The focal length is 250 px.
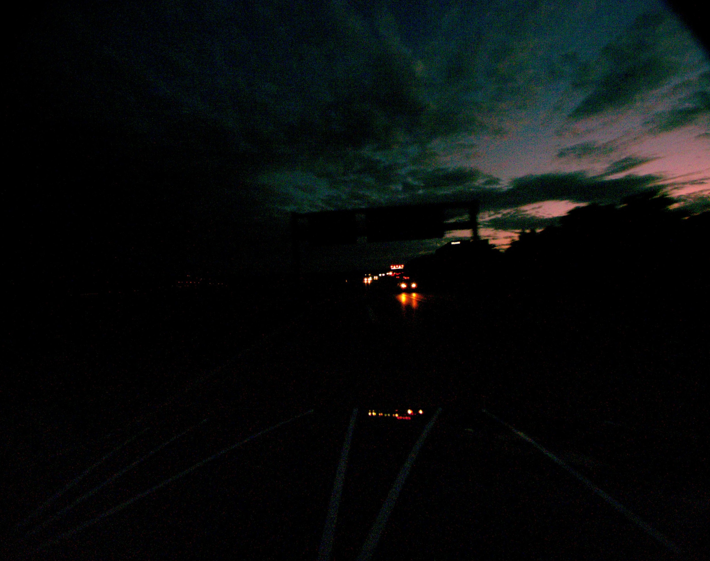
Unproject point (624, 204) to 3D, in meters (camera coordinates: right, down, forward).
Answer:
(38.06, -11.20, 35.43)

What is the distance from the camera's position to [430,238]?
2952 cm

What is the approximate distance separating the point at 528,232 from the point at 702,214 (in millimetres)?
31898

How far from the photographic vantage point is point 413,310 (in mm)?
13106

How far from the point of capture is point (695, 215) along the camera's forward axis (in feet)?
110

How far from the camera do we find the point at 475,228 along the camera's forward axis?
28557mm

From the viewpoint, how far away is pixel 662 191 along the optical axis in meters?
33.4

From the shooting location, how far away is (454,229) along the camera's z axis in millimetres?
28868

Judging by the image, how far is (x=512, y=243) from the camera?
61808 millimetres

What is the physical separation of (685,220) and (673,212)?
5.07 ft

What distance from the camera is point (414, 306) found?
14.8 m

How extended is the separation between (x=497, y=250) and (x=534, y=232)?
19.3 metres

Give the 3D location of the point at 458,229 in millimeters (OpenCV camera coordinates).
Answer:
(11798, -6181, 28876)

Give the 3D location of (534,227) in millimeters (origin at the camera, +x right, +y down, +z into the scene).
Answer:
(40053, -12545, 56102)

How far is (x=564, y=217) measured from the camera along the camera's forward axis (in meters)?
44.4
